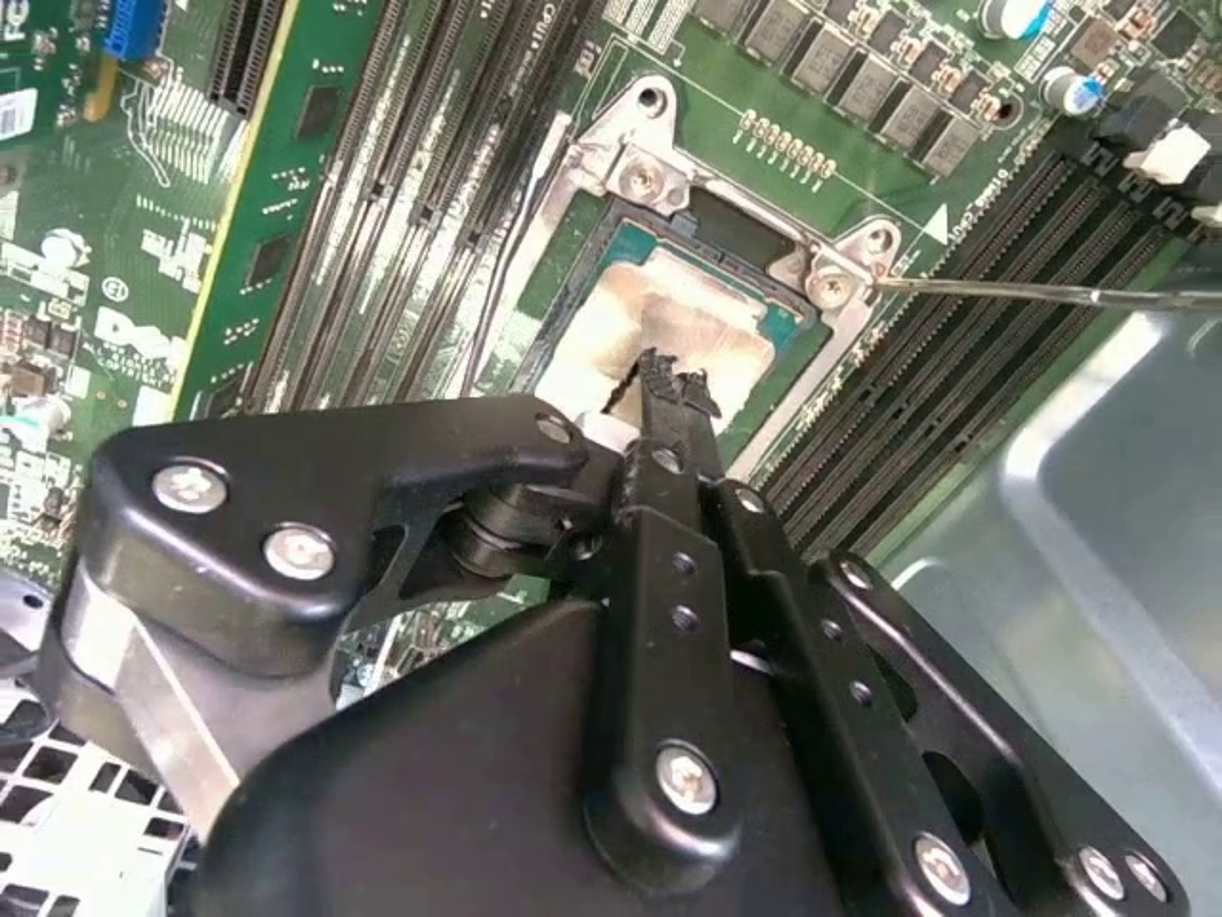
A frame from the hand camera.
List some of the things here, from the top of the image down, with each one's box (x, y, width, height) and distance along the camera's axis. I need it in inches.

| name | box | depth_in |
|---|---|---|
| green motherboard | [0, 0, 1222, 583] | 6.0 |
| green circuit board | [0, 0, 1222, 583] | 6.2 |
| cylindrical capacitor | [1043, 67, 61, 50] | 5.4 |
| black memory slot | [764, 145, 406, 411] | 7.0 |
| cylindrical capacitor | [40, 229, 48, 40] | 6.1 |
| gray metal panel | [884, 315, 338, 600] | 6.4 |
| cylindrical capacitor | [2, 395, 69, 58] | 6.8 |

